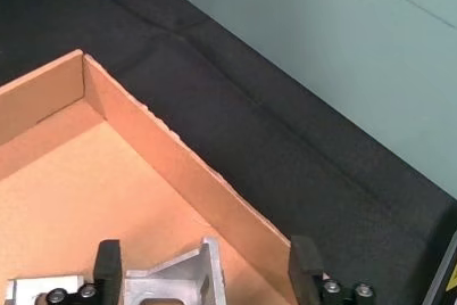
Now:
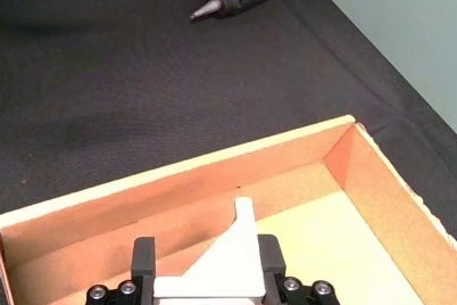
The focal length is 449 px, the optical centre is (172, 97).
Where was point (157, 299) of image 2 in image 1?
out of view
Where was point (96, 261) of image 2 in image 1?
out of view
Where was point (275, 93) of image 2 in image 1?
[38, 49]
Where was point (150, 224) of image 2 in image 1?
out of view
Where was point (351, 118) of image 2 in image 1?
[79, 52]
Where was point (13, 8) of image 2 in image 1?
out of view
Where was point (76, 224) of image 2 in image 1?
out of view
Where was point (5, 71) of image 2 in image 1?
out of view
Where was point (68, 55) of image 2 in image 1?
out of view
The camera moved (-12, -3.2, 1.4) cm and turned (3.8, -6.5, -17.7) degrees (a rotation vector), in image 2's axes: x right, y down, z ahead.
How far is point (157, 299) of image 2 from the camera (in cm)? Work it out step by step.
Match in image 1: out of view, so can't triangulate
Estimated depth ≈ 14.2 cm
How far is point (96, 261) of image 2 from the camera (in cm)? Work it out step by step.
Match in image 1: out of view, so can't triangulate
Estimated depth ≈ 20.9 cm
